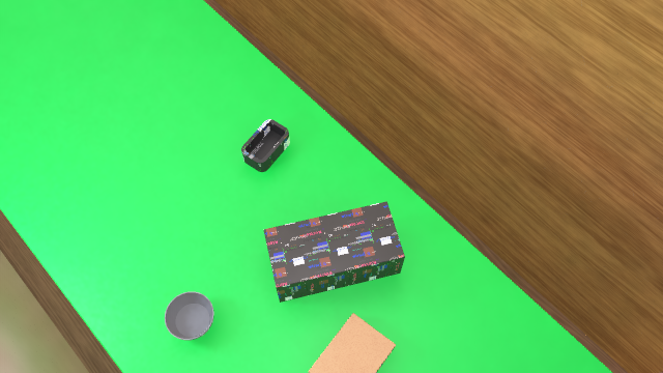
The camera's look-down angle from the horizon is 63 degrees.
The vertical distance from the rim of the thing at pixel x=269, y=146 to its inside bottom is 28 millimeters.
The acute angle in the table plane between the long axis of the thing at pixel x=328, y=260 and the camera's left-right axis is 14 degrees.
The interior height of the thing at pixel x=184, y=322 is 28 millimeters.
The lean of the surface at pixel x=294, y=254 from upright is 90 degrees.
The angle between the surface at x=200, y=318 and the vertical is 90 degrees.
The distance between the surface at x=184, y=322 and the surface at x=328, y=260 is 261 millimeters.
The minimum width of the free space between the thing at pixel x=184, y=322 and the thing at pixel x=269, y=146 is 256 millimeters.
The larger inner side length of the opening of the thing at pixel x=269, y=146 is 76 millimeters.
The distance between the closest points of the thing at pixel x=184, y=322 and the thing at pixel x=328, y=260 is 106 millimeters.
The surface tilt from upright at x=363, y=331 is 90 degrees.
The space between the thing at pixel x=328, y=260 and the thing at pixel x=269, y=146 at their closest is 149 millimeters.
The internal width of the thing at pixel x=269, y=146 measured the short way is 40 millimeters.
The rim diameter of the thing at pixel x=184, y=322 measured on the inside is 75 millimeters.
